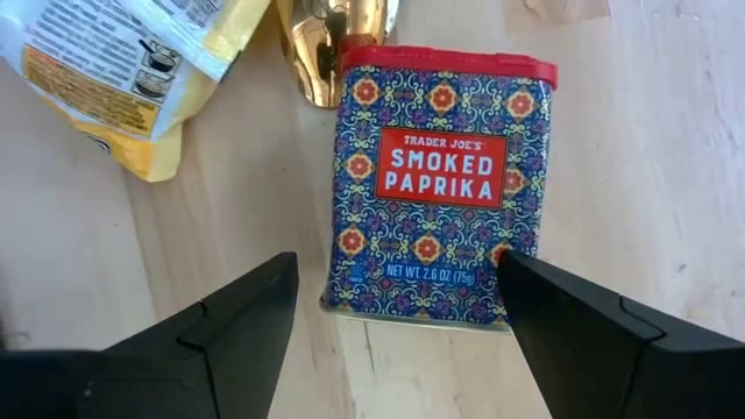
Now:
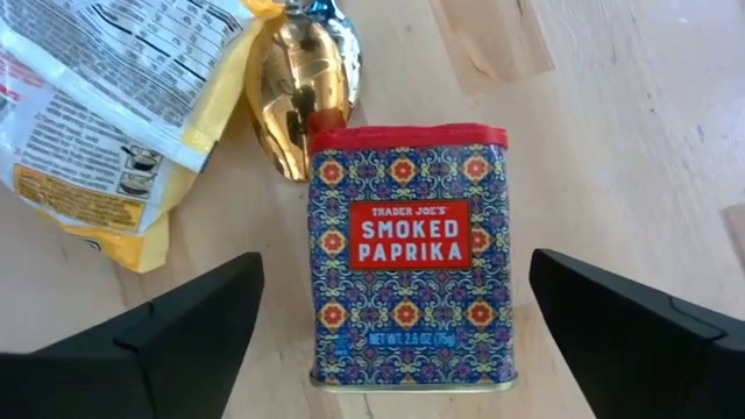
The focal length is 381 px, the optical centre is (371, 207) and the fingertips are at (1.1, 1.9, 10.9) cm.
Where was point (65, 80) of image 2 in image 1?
out of view
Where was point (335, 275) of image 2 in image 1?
[358, 200]
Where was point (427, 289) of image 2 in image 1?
[452, 226]
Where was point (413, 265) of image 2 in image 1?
[441, 200]
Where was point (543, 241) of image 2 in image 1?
[567, 197]
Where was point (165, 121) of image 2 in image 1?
[188, 18]
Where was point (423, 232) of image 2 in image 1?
[455, 166]
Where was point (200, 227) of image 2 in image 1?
[215, 144]
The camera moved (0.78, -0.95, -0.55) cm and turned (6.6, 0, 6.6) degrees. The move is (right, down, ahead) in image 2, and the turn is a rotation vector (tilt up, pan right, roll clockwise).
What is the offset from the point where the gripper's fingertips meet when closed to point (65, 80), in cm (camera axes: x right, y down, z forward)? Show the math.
Match in image 1: out of view, so can't triangulate
Depth ≈ 12.7 cm
Right of the camera = (x - centre x) * depth / focal length = (65 - 371) * 12.7 / 381 = -10.2 cm
Down from the camera = (y - centre y) * depth / focal length = (80 - 207) * 12.7 / 381 = -4.2 cm
From the fingertips = (right, down, depth) - fingertips = (-10.2, -4.2, 12.7) - (1.1, 1.9, 10.9) = (-11.3, -6.1, 1.8) cm
Between the fingers? no
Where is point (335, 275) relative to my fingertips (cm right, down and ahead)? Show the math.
Match in image 1: (358, 200)
Lens distortion: small
With the camera's turn undone = (358, 200) rotated by (-6.6, 0, -6.6) degrees = (360, 245)
Disparity in y = 245 - 275 = -30 px
Pixels from centre = 245 - 207 = 38 px
Depth = (focal length * move down - pixels from centre * move ahead) / disparity = (381 * (-0.95) - 38 * (-0.55)) / (-30) = (-361.95 - (-20.9)) / (-30) = -341.05 / (-30) = 11.4 cm
Right of the camera = (x - centre x) * depth / focal length = (335 - 371) * 11.4 / 381 = -1.1 cm
Down from the camera = (y - centre y) * depth / focal length = (275 - 207) * 11.4 / 381 = 2.0 cm
From the fingertips = (right, down, depth) - fingertips = (-1.1, 2.0, 11.4) - (1.1, 1.9, 10.9) = (-2.2, 0.1, 0.5) cm
Between the fingers? maybe
